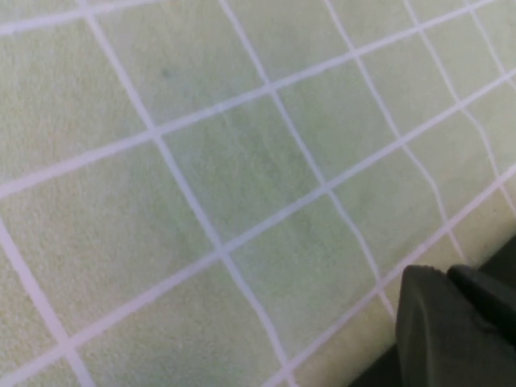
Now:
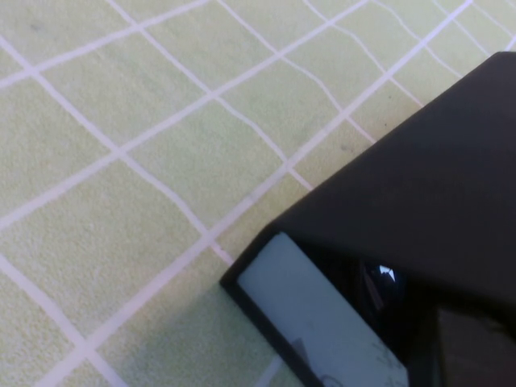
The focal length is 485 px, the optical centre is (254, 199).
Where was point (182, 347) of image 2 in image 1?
out of view
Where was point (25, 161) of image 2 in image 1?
[129, 252]
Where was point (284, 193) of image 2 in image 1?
[368, 321]
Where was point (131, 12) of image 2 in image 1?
[267, 64]
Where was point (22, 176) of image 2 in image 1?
[122, 272]
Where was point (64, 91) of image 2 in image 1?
[183, 164]
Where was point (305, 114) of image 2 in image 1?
[411, 224]
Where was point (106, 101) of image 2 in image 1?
[221, 183]
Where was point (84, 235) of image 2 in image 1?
[170, 356]
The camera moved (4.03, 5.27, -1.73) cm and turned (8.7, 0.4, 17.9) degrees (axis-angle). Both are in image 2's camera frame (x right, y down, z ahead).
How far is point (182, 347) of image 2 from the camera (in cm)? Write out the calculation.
Match in image 1: out of view, so can't triangulate
Depth by eye: about 13.1 cm
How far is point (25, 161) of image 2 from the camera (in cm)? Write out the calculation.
Match in image 1: (129, 252)
Lens distortion: small
With the camera's turn undone = (129, 252) rotated by (-8.7, -0.4, -17.9) degrees = (156, 366)
Parallax in y = 366 - 161 = 205 px
Pixels from centre = 366 - 199 = 167 px
Depth = (focal length * move down - pixels from centre * move ahead) / parallax = (485 * 5.27 - 167 * (-1.73)) / 205 = (2555.95 - (-288.91)) / 205 = 2844.86 / 205 = 13.9 cm
